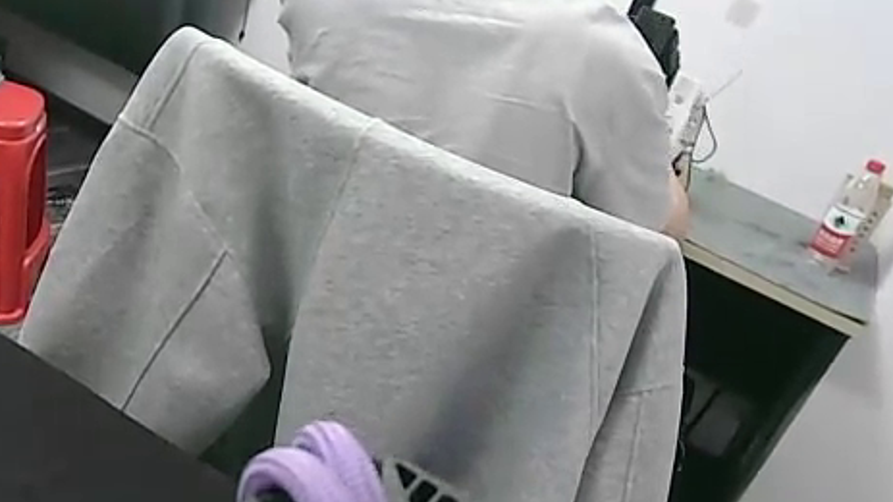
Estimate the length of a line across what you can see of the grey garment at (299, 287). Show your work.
Actual size: about 55.7 cm
Endpoints: (81, 191), (671, 451)
Size in pixels = sqrt((671 - 81)^2 + (451 - 191)^2) = 645 px
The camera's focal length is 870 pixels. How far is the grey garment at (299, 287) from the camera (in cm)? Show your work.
Depth = focal length * actual size / size in pixels = 870 * 55.7 / 645 = 75.1 cm
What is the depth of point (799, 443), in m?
1.74
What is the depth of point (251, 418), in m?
0.84
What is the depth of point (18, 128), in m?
1.64
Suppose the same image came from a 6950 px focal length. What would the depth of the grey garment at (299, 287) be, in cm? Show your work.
Depth = focal length * actual size / size in pixels = 6950 * 55.7 / 645 = 600.2 cm
